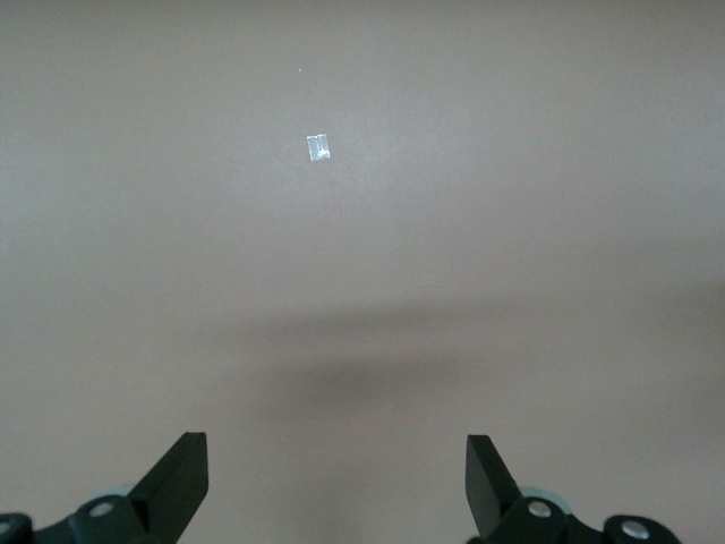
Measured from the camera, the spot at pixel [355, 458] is 59.5cm away.
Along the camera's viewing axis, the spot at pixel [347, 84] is 52.0cm out.
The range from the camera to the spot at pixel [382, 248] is 55.2cm.
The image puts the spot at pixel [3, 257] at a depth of 55.6cm.
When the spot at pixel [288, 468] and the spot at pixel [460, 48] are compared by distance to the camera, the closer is the spot at pixel [460, 48].
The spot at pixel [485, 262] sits 55.3cm from the camera.
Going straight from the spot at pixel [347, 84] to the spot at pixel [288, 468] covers 50.4cm.
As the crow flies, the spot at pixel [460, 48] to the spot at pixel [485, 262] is 25.7cm.
